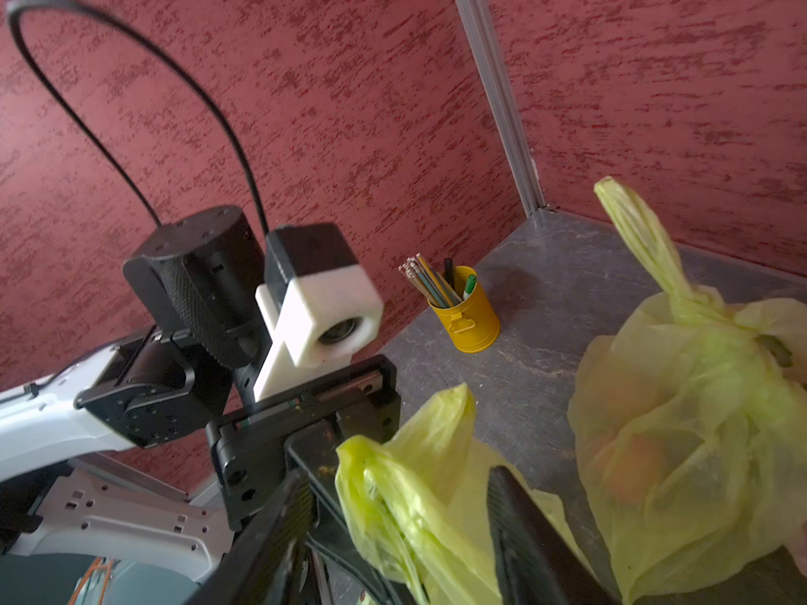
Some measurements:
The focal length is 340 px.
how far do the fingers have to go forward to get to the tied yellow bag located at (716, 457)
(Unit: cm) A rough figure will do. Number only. 11
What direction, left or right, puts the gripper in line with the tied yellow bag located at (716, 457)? right
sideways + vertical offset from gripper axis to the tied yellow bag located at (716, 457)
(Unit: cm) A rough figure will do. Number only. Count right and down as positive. 24, 12
